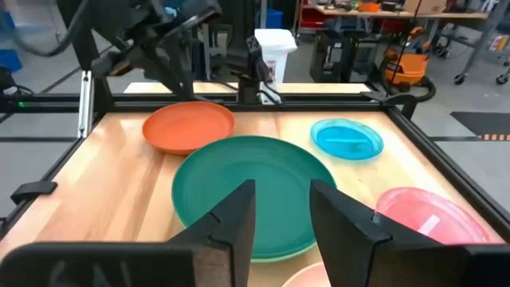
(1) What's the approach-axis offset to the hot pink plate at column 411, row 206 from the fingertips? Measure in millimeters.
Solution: Approximately 259 mm
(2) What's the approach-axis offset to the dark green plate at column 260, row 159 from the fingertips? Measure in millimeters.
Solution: Approximately 340 mm
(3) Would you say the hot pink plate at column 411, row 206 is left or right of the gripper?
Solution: Right
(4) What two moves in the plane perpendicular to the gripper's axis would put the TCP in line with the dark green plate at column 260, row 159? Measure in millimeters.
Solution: Left 2 mm / down 133 mm
